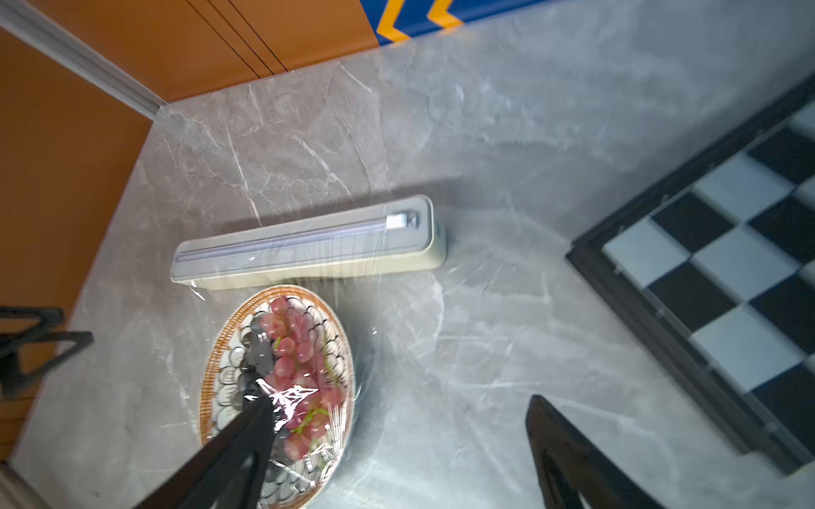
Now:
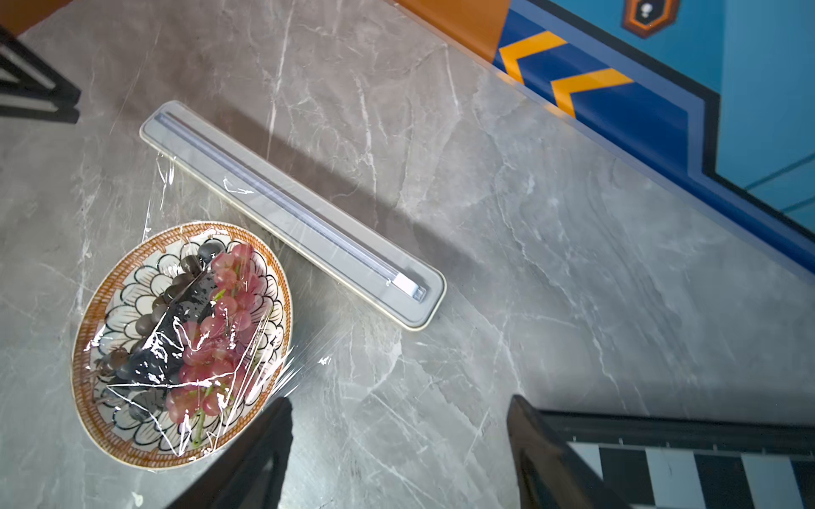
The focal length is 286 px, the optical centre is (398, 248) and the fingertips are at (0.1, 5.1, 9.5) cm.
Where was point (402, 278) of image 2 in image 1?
[391, 219]
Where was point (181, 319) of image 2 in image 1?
[261, 377]
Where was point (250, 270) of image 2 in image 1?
[292, 314]
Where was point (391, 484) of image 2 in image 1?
[501, 397]
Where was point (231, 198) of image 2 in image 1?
[246, 271]
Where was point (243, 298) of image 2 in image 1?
[298, 335]
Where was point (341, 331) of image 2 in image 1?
[386, 309]
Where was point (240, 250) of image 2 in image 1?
[277, 304]
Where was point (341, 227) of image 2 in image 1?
[328, 226]
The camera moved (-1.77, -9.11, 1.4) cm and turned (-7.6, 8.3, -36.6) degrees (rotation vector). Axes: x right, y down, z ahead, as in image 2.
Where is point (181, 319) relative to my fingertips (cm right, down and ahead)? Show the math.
In image 1: (261, 377)
Lens distortion: small
With the camera's turn undone = (261, 377) rotated by (7.6, -8.3, 36.6) degrees = (170, 221)
Parallax in y = 221 - 319 = -98 px
Pixels from centre = 221 - 248 = -27 px
Depth = (focal length * move down - pixels from centre * move ahead) / parallax = (286 * (-9.11) - (-27) * 1.4) / (-98) = (-2605.46 - (-37.8)) / (-98) = -2567.66 / (-98) = 26.2 cm
Right of the camera ≈ -19.9 cm
Down from the camera ≈ 6.1 cm
From the fingertips = (right, down, depth) - fingertips = (-19.9, 6.1, 26.2) - (0.1, 5.1, 9.5) = (-20.0, 1.0, 16.7) cm
Would the fingertips close on that exact spot? no
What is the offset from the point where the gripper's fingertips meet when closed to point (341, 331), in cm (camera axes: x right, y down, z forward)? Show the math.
In image 1: (386, 309)
Lens distortion: small
With the camera's turn undone = (386, 309) rotated by (7.6, -8.3, 36.6) degrees = (324, 242)
Parallax in y = 242 - 331 = -89 px
Pixels from centre = 242 - 248 = -6 px
Depth = (focal length * move down - pixels from centre * move ahead) / parallax = (286 * (-9.11) - (-6) * 1.4) / (-89) = (-2605.46 - (-8.4)) / (-89) = -2597.06 / (-89) = 29.2 cm
Right of the camera ≈ -5.9 cm
Down from the camera ≈ 7.9 cm
From the fingertips = (right, down, depth) - fingertips = (-5.9, 7.9, 29.2) - (0.1, 5.1, 9.5) = (-6.0, 2.8, 19.7) cm
Would the fingertips close on that exact spot? no
